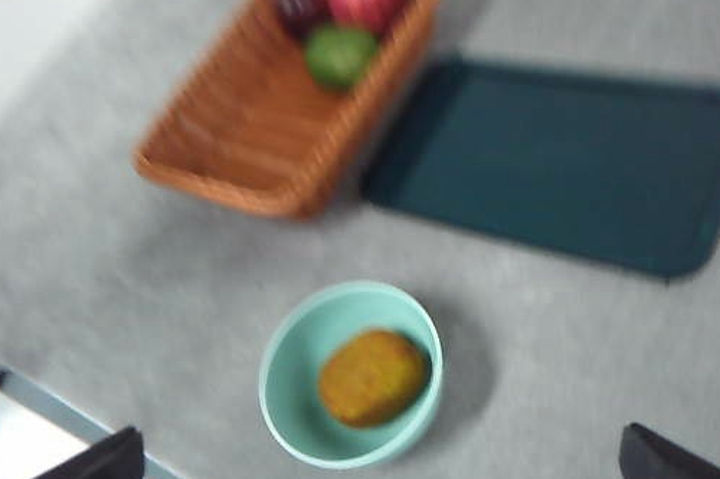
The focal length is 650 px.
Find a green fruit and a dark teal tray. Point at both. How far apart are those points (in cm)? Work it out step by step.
Green fruit: pixel (339, 51), depth ≈ 53.5 cm
Dark teal tray: pixel (611, 170), depth ≈ 46.2 cm
Difference in the image plane ≈ 22.7 cm
Depth difference = 53.5 − 46.2 = 7.3 cm
Total distance = √(difference in the image plane² + depth difference²) = √(22.7² + 7.3²) = 23.8 cm
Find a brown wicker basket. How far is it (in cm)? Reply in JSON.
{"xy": [249, 137], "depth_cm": 59.7}
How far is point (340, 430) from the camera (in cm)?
42.9
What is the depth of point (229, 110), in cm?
60.3
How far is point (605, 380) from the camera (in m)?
0.40
